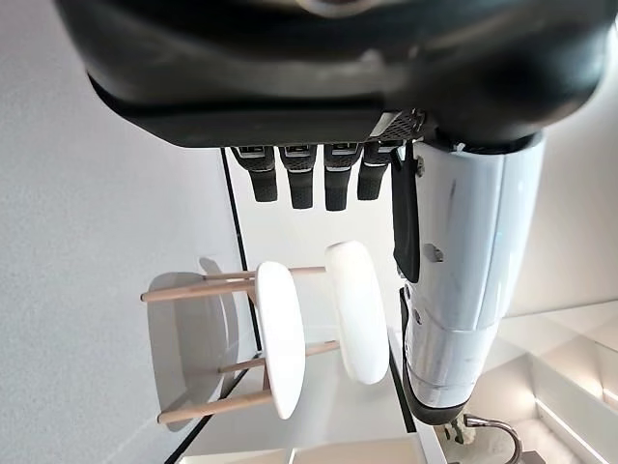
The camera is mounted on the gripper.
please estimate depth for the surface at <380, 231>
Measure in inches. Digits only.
52.8
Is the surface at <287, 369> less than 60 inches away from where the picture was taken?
Yes.
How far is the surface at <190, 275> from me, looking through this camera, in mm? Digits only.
1030
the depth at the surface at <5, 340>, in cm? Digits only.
47.6
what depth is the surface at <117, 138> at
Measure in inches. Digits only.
31.3
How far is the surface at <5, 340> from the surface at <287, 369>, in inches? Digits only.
20.6
